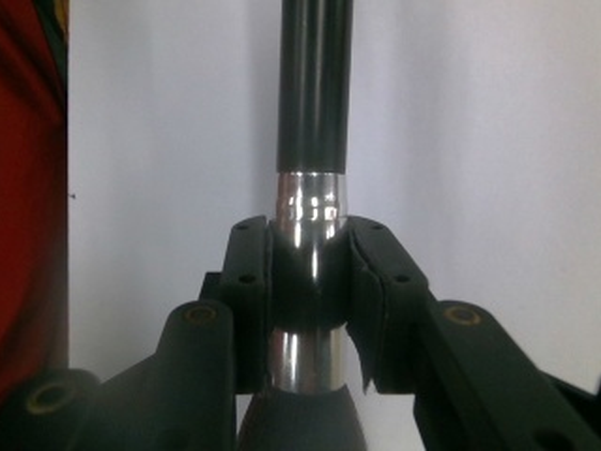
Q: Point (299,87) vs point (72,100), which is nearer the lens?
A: Point (299,87)
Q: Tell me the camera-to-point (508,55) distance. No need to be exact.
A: 16 centimeters
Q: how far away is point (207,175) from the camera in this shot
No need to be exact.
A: 16 centimeters
